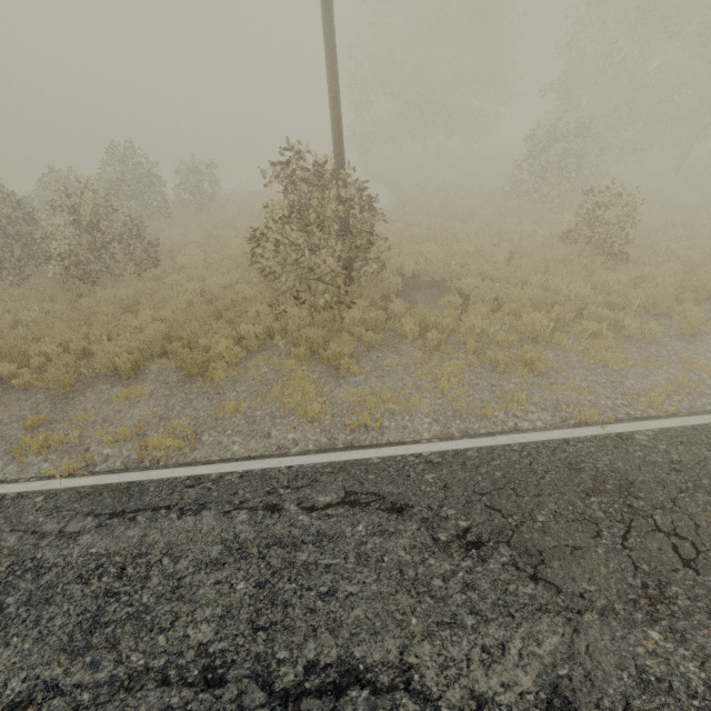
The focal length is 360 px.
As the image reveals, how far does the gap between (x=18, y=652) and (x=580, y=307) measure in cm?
1030

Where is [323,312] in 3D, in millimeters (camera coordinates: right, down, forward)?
(-790, -1067, 8867)

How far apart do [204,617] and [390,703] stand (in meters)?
1.84

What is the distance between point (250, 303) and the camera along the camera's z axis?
28.7ft

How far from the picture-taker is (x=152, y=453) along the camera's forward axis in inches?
216

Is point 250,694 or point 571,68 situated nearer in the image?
point 250,694

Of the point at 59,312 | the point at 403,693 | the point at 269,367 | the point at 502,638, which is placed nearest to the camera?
the point at 403,693

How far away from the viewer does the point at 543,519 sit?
4.00m

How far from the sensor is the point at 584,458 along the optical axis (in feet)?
15.3

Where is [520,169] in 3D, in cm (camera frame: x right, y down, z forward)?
(746, -842, 1608)

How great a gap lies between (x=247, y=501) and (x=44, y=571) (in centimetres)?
219

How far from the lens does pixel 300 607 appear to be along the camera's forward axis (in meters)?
3.43

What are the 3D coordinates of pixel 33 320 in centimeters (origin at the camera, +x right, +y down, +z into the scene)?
(-871, -95, 963)

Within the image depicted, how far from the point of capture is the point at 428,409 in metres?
5.76

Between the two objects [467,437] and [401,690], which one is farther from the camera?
[467,437]

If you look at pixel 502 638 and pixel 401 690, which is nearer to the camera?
pixel 401 690

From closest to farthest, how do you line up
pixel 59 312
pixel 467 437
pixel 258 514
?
pixel 258 514 < pixel 467 437 < pixel 59 312

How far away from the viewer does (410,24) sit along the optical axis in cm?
2594

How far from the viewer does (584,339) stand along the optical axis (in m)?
6.97

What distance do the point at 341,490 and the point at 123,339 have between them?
22.5 feet

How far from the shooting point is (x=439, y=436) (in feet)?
17.5

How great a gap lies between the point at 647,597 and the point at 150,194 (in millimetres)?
21073
